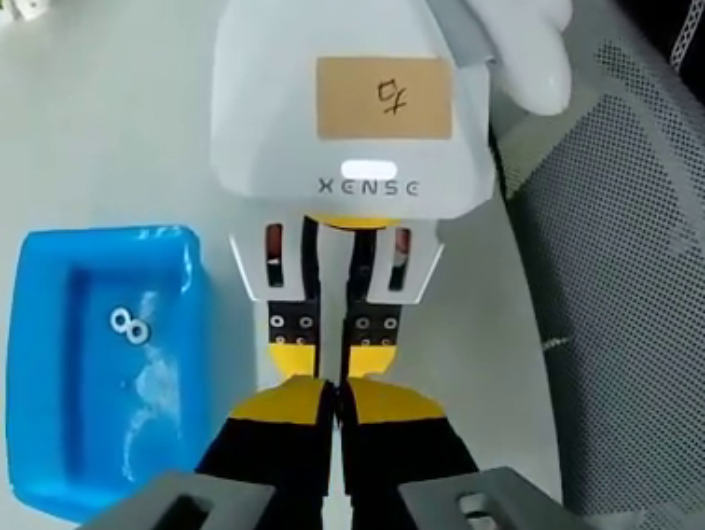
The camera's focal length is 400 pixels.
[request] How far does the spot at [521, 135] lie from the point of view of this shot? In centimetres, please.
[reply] 31.0
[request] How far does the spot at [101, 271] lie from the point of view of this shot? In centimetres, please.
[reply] 22.6
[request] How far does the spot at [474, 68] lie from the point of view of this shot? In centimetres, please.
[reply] 7.6
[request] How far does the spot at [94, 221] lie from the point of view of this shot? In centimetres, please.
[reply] 24.4
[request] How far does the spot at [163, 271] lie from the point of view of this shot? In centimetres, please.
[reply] 22.7
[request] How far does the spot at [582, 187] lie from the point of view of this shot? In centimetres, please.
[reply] 26.6
